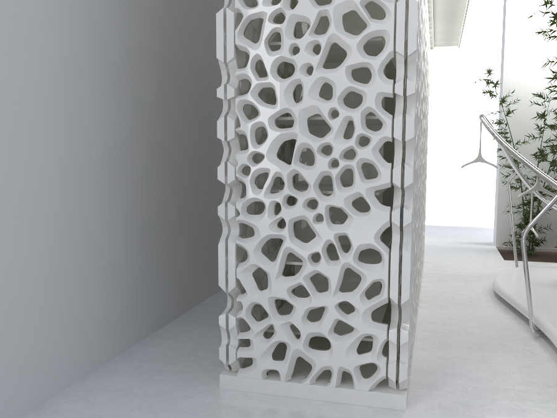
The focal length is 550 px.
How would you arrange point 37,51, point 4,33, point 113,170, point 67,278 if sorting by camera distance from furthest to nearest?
point 113,170
point 67,278
point 37,51
point 4,33

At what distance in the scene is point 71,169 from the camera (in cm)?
381

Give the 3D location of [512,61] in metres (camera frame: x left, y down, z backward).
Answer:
(-3.93, -2.47, -9.19)

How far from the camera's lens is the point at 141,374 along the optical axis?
160 inches

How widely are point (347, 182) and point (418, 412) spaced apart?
1777 mm

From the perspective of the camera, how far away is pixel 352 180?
434 cm

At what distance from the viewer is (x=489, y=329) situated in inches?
198

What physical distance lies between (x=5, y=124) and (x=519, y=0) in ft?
28.2

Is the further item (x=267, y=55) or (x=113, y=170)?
(x=113, y=170)

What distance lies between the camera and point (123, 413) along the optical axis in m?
3.44

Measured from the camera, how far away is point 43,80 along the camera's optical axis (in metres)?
3.52

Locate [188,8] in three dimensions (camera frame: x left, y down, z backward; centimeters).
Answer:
(88, -197, -545)

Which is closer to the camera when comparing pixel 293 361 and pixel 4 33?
pixel 4 33

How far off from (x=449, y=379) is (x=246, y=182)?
2.03 m

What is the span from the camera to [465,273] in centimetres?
742

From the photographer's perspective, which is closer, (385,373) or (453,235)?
(385,373)

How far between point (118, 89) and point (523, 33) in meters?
7.43

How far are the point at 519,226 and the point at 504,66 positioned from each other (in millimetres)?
2699

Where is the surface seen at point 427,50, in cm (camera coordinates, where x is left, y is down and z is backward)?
(-158, -169, -583)

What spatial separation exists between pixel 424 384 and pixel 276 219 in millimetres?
1581

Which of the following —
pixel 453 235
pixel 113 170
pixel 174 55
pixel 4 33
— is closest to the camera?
pixel 4 33

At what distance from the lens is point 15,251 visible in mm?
3322

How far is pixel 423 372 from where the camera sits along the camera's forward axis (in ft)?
13.3
